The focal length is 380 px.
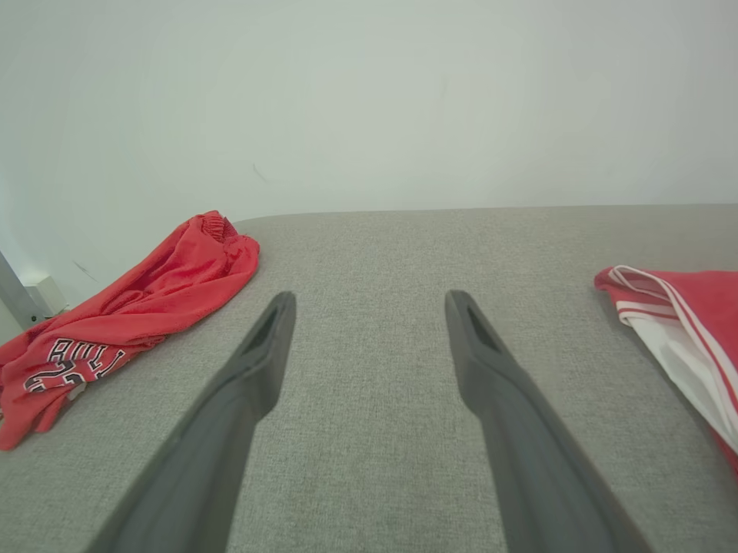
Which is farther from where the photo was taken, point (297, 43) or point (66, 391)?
point (297, 43)

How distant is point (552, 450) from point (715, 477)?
18.9cm

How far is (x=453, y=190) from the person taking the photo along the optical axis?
2.091ft

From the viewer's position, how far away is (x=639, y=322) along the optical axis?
23.8 cm

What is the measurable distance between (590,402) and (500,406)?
0.176 metres

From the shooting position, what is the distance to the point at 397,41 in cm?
54.6

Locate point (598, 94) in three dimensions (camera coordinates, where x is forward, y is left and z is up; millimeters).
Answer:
(549, -335, 267)

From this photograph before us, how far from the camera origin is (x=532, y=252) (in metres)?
0.350

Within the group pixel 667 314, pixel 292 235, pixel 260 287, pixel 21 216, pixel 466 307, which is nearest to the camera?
pixel 466 307

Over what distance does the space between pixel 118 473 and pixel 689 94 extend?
79.1 centimetres

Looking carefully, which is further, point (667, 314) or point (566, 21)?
point (566, 21)

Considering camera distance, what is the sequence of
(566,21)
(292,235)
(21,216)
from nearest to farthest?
(292,235)
(566,21)
(21,216)

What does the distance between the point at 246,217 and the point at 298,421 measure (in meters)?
0.548

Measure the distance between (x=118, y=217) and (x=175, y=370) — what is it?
23.99 inches

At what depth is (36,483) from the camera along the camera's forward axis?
0.211 metres

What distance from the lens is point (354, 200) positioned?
2.170 feet

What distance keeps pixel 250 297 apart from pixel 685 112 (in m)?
0.663

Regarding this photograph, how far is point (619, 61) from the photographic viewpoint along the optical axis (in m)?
0.527

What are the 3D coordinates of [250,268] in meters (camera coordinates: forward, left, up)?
(0.366, 0.116, 0.008)

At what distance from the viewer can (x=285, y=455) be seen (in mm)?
206

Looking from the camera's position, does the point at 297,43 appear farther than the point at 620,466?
Yes

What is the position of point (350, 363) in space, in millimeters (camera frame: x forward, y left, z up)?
(253, 13, -60)

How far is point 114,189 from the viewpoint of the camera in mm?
704
